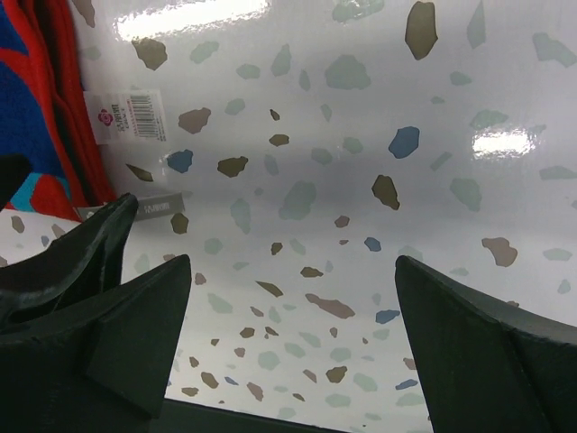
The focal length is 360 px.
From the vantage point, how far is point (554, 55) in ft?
0.436

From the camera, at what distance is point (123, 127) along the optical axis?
0.201 m

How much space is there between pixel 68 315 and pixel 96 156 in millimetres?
147

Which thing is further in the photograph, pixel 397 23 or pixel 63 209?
pixel 63 209

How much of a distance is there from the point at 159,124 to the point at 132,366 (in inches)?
5.43

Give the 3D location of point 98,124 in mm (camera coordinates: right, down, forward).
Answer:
(-115, -57, 204)

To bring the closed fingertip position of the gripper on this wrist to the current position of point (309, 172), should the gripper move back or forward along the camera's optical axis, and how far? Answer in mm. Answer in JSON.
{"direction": "forward", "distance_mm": 33}

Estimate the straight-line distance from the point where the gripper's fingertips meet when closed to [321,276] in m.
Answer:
0.065

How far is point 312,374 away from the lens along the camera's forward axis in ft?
0.827

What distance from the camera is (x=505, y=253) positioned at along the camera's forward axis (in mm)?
173

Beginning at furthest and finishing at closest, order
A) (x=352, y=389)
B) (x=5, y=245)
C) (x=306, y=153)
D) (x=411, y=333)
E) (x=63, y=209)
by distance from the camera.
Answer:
(x=5, y=245)
(x=352, y=389)
(x=63, y=209)
(x=306, y=153)
(x=411, y=333)

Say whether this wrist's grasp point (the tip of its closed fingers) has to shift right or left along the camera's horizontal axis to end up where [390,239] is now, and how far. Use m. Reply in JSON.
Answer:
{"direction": "right", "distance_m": 0.052}

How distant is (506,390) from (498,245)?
118 mm

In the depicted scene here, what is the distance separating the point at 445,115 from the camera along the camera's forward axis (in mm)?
153

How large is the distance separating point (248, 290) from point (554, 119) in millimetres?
184

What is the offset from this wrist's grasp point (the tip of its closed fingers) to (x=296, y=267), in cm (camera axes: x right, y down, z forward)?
(0.2, 0.9, 6.3)

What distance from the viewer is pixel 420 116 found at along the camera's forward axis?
15.6 cm

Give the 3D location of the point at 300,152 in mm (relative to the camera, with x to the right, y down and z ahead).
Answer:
(2, -35, 179)

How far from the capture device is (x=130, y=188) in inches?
8.66

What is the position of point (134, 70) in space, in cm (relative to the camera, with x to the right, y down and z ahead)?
(-8.4, -7.9, 18.3)

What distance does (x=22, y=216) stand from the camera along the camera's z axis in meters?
0.261

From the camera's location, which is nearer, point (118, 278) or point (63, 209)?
point (118, 278)

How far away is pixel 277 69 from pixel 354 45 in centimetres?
3.7

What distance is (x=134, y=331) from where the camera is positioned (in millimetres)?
98

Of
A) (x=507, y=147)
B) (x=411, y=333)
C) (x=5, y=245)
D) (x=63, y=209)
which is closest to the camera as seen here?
(x=411, y=333)

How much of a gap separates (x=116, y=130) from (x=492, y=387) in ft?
0.698

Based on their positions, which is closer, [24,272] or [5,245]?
[24,272]
